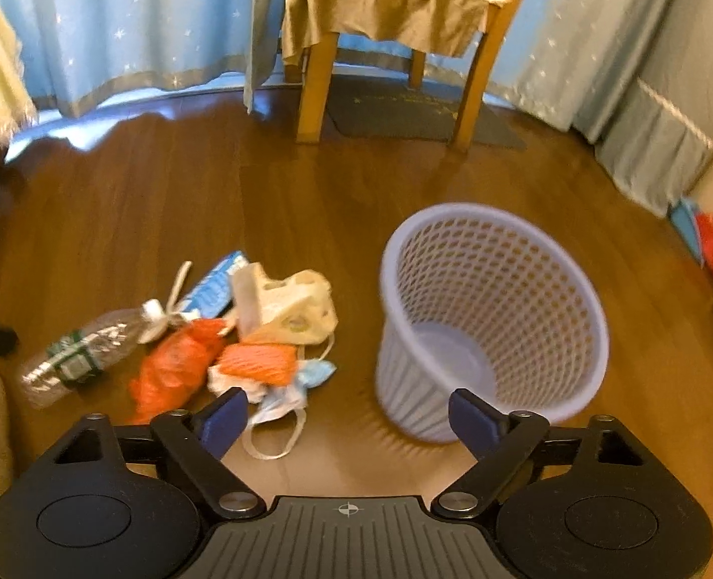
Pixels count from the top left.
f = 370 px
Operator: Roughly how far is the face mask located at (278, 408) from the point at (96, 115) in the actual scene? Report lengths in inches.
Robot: 35.9 inches
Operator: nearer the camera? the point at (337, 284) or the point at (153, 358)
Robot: The point at (153, 358)
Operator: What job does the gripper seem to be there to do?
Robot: It seems to be picking up the litter on the floor and putting it in the basket.
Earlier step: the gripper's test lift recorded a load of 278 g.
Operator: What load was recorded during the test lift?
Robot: The test lift recorded a load of 278 g.
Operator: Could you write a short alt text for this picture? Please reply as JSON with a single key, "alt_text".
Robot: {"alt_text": "A gripper facing a small pile of litter and an empty lavender basket on a brown wooden floor"}
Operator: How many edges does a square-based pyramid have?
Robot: Eight edges
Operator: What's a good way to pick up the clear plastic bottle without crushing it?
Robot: Grip it gently around the middle
